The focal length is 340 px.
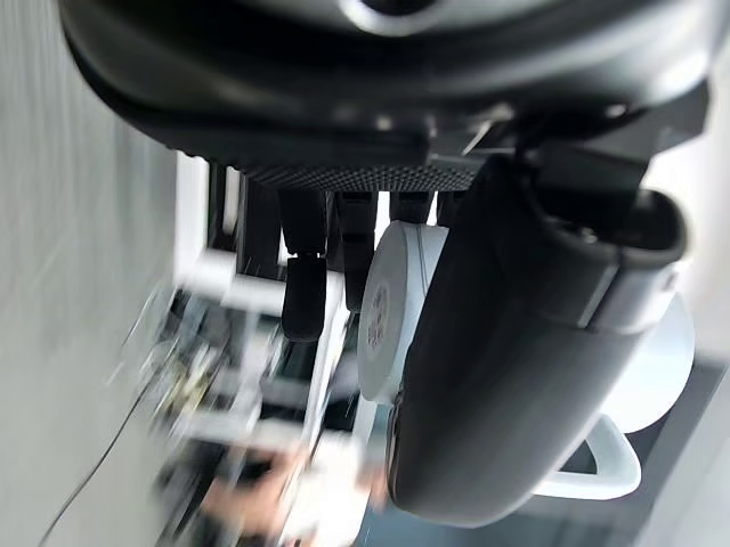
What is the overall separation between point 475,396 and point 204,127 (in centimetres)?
6.1

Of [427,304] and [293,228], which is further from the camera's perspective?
[293,228]

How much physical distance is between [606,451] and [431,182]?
0.339ft

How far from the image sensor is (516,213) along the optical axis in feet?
0.154

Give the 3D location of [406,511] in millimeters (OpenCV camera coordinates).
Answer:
(6, 52, 80)

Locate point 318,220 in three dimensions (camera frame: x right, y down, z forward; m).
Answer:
(-0.024, -0.026, 0.129)

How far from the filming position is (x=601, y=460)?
0.109m

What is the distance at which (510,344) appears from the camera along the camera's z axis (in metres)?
0.051

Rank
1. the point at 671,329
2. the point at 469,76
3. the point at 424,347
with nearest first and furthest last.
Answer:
the point at 469,76 < the point at 424,347 < the point at 671,329

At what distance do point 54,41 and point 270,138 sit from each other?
3.865ft

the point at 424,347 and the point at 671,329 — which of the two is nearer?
the point at 424,347

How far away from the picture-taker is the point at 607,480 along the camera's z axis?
103mm

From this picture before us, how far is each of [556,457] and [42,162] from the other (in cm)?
118.9

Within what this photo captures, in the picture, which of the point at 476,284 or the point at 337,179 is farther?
the point at 337,179

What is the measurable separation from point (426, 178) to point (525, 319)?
0.042 meters

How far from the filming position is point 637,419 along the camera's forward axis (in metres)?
0.118

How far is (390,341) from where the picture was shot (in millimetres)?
104

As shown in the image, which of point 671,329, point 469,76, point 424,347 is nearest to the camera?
point 469,76

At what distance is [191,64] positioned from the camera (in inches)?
1.71

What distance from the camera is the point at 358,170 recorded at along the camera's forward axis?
0.223 ft

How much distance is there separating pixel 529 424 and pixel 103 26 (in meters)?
0.084

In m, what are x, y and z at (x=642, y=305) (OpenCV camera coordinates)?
(0.035, 0.002, 0.046)

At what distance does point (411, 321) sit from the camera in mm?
95
